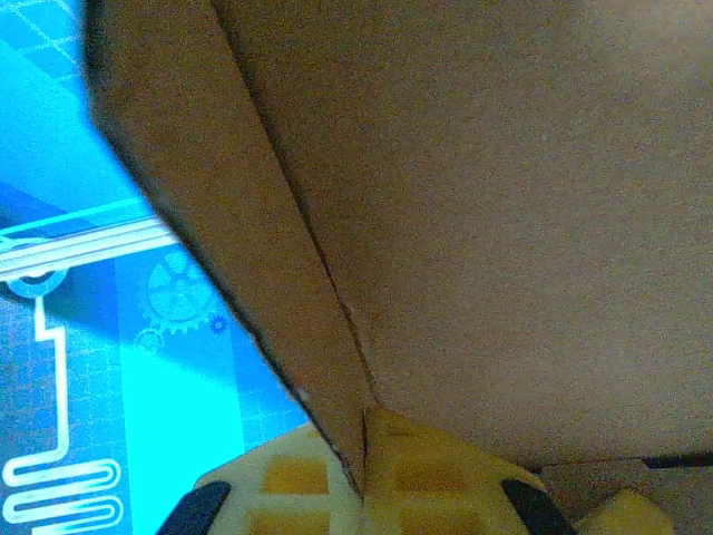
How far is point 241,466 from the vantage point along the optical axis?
0.223 ft

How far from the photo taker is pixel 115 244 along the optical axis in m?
0.726

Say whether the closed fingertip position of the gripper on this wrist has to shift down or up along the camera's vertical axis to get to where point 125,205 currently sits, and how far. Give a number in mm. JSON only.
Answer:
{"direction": "up", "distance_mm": 136}

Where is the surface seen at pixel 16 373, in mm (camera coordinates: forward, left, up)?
(713, 566, -169)

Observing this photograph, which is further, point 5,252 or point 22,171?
point 5,252

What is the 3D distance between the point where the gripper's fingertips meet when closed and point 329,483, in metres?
0.027

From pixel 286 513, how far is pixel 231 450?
2.193 feet

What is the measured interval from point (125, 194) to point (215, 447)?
1.309ft

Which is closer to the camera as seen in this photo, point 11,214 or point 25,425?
point 11,214

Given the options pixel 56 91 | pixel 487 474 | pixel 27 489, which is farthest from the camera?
pixel 27 489

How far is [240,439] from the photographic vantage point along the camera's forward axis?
658 millimetres

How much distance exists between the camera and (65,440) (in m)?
0.685

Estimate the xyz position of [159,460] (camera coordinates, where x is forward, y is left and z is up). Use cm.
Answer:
(66.5, 30.5, -29.1)

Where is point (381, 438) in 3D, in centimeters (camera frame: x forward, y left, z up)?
(7.6, -0.4, -2.9)

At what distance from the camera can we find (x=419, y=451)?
0.072 m

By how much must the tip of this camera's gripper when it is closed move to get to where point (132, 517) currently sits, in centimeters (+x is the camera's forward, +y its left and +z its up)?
(56.0, 34.4, -33.7)

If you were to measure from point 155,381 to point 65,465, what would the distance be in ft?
0.620

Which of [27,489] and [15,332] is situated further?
[15,332]

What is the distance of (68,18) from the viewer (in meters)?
0.338

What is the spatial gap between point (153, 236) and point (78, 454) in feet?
1.188

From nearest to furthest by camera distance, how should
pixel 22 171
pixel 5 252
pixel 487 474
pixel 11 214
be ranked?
pixel 487 474
pixel 22 171
pixel 11 214
pixel 5 252

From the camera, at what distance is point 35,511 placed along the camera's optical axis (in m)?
0.667

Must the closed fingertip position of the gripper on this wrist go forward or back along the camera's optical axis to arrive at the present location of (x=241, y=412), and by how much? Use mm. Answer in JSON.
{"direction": "forward", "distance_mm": 572}

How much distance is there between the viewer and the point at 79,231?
2.347 feet

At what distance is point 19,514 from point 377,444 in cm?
86.4

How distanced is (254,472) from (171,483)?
711 mm

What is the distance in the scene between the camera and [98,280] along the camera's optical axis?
73.3 cm
